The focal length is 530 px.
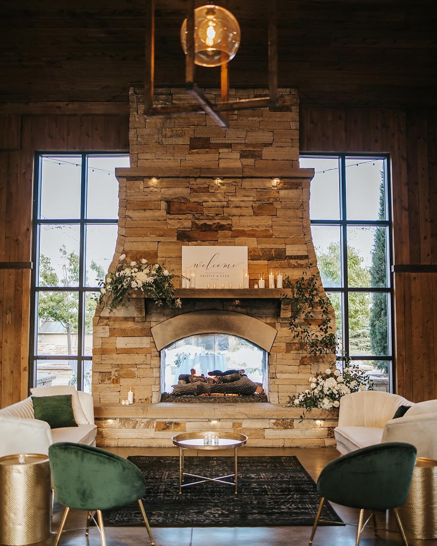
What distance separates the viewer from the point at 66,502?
3197 millimetres

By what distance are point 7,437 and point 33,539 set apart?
928 mm

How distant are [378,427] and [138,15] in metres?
4.87

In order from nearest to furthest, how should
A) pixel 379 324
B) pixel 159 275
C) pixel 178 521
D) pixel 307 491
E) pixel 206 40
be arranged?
1. pixel 206 40
2. pixel 178 521
3. pixel 307 491
4. pixel 159 275
5. pixel 379 324

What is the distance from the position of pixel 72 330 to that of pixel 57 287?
25.1 inches

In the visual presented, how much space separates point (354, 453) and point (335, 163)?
5.26 metres

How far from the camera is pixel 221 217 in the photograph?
677 centimetres

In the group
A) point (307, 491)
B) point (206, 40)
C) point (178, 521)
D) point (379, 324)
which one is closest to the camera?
point (206, 40)

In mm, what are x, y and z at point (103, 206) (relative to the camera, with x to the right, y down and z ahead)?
(-1649, -955, 7609)

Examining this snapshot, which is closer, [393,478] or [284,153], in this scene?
[393,478]

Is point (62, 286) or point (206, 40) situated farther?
point (62, 286)

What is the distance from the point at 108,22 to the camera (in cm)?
577

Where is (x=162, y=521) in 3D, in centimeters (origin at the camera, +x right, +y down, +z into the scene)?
(-39, 176, 377)

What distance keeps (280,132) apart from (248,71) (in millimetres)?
856

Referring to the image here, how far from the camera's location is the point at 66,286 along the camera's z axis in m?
7.48

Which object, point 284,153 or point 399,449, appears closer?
point 399,449

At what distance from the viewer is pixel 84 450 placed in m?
3.17

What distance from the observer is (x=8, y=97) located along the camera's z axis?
7250mm

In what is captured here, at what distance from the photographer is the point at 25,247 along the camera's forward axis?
7297 mm

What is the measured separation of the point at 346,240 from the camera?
298 inches

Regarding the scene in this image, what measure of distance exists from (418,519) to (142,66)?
559cm

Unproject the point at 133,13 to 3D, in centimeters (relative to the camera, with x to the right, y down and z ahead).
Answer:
(-89, -274, 563)

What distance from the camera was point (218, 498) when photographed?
168 inches
